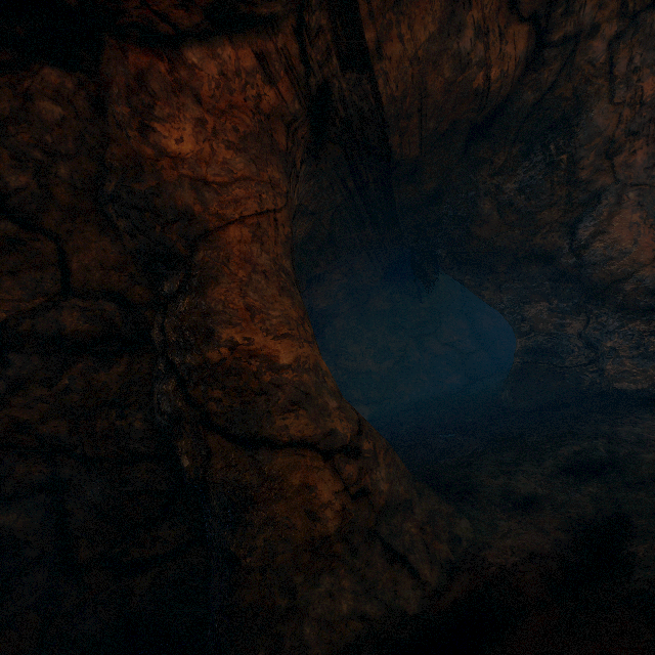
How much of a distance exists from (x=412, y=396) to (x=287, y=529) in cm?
969

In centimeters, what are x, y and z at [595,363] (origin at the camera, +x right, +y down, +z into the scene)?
(483, 66, 591)

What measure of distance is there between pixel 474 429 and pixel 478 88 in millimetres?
5732

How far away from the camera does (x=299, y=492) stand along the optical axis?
2.51 m

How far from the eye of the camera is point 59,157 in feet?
9.81

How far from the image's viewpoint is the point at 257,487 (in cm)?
267

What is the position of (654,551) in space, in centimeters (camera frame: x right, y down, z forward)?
(234, 160, 234)

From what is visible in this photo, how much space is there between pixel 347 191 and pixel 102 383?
4960 mm

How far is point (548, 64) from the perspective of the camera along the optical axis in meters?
4.12

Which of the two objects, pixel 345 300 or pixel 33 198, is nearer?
pixel 33 198

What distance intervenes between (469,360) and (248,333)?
39.1ft

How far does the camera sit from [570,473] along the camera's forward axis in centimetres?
354

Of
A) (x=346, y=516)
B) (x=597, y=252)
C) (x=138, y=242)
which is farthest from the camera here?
(x=597, y=252)

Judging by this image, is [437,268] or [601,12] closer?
[601,12]

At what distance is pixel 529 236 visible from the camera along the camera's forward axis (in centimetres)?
581

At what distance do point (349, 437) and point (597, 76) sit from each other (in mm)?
5576

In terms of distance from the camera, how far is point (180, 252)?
126 inches

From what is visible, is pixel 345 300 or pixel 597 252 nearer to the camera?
pixel 597 252

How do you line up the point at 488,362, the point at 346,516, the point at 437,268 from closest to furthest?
the point at 346,516, the point at 437,268, the point at 488,362

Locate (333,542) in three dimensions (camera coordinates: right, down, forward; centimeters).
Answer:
(4, 169, 257)

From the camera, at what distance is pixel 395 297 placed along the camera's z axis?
12.8m

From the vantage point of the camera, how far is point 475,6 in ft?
11.4

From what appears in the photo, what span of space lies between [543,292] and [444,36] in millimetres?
5085
